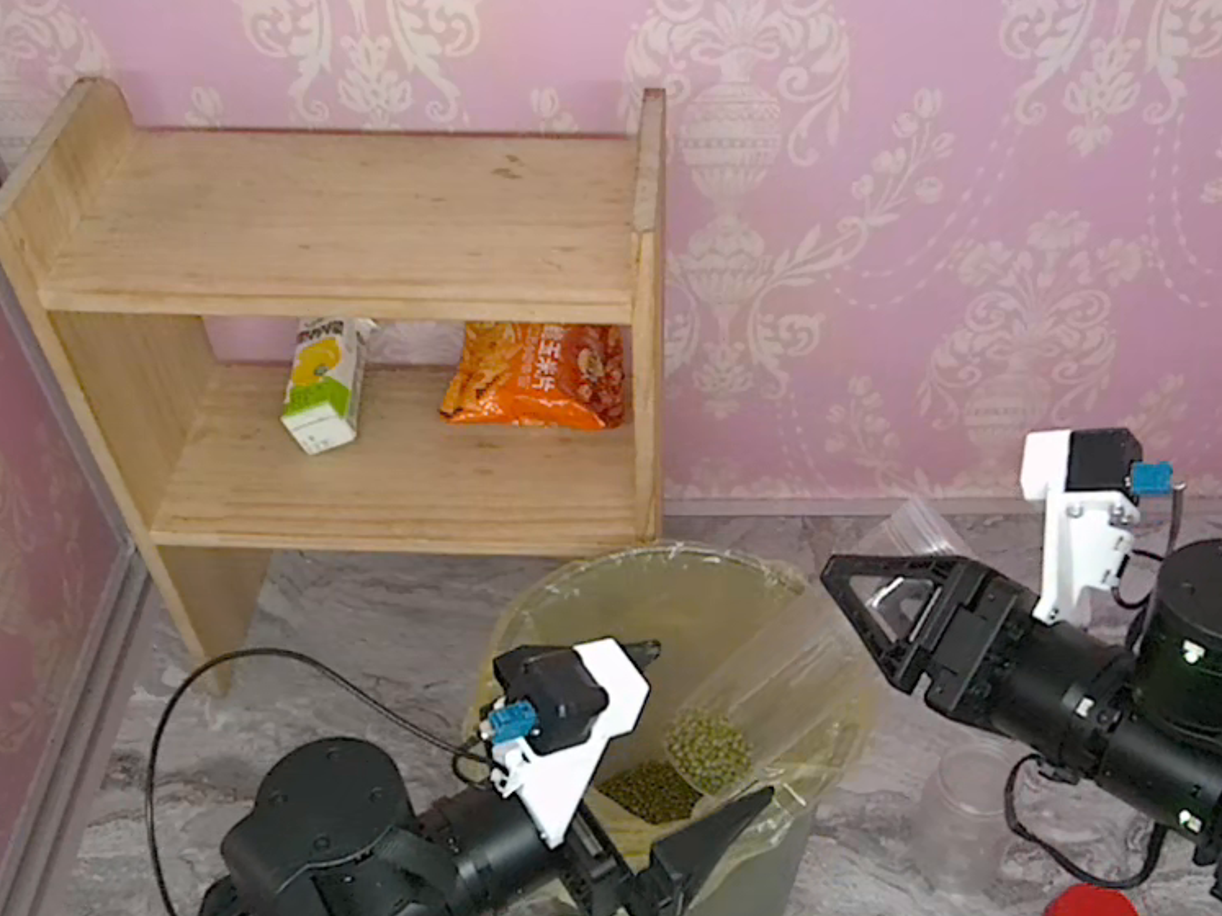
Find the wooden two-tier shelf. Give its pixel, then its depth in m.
(280, 344), 0.990 m
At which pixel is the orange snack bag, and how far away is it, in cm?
(516, 373), 96.7 cm
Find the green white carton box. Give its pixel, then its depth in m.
(321, 393), 0.950 m
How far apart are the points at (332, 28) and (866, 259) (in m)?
0.459
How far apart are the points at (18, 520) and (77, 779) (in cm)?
23.2
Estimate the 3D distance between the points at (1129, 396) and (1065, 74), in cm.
34.7
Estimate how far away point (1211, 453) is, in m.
1.220
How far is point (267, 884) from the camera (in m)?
0.442
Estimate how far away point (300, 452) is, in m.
0.969
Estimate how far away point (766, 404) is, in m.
1.152
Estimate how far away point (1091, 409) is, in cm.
117.2
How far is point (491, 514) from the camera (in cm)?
93.9
